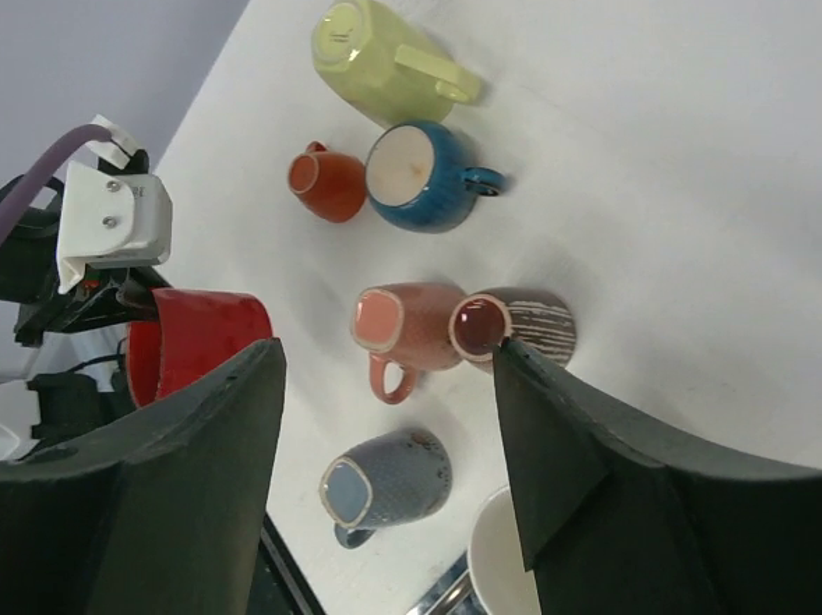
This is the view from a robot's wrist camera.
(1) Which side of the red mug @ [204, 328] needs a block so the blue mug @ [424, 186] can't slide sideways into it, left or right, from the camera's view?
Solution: Right
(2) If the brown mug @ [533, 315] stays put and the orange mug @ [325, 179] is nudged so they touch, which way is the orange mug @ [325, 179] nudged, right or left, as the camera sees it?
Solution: Right
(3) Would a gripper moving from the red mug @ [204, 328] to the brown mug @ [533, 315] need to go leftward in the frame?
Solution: No
